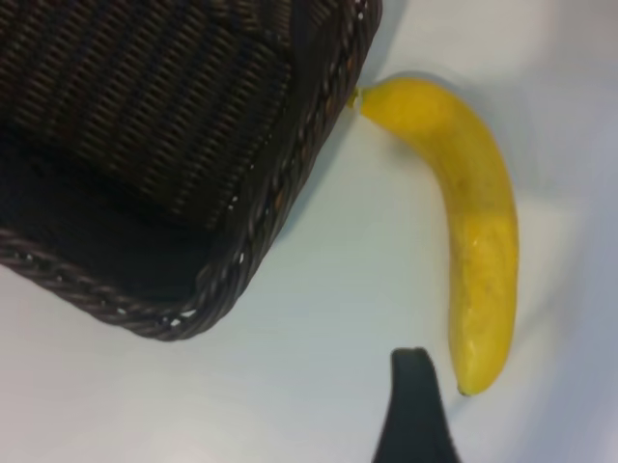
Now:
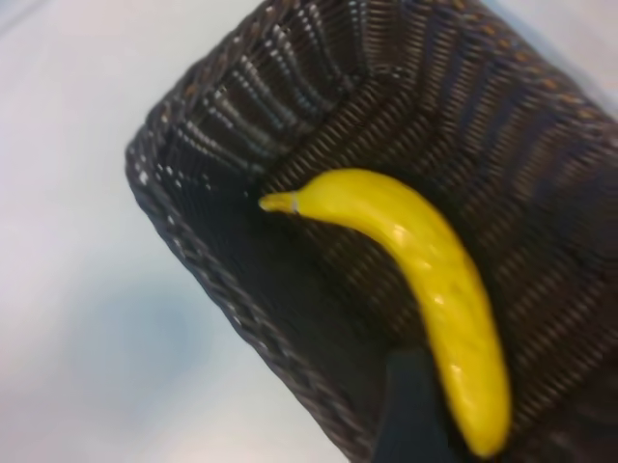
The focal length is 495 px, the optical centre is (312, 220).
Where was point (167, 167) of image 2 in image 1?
out of view
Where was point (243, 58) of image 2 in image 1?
out of view
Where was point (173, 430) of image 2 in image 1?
out of view
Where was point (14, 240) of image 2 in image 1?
out of view
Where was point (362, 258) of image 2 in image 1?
[57, 102]
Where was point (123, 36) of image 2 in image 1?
out of view
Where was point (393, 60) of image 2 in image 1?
out of view
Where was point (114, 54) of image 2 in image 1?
out of view
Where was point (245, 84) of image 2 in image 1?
out of view
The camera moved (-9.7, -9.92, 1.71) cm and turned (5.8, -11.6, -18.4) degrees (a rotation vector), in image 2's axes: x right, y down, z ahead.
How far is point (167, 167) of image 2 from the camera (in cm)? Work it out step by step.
Same point in image 1: out of view, so can't triangulate
Depth by eye ≈ 26.4 cm
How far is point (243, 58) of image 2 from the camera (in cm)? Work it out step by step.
Same point in image 1: out of view, so can't triangulate
Depth by eye ≈ 25.6 cm
